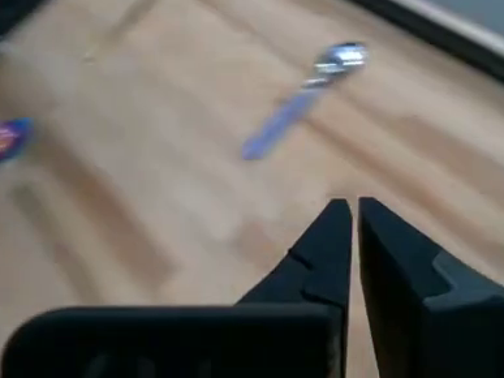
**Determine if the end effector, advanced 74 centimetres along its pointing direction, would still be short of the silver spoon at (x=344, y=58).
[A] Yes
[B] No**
[B] No

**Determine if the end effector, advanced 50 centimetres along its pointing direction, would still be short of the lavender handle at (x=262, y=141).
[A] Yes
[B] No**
[B] No

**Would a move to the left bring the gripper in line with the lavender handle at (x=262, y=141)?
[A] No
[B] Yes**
[B] Yes

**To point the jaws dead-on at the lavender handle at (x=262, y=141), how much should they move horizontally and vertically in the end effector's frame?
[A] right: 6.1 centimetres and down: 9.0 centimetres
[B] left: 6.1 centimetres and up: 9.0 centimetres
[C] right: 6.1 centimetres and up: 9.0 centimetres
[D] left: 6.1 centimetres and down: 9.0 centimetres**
[D] left: 6.1 centimetres and down: 9.0 centimetres

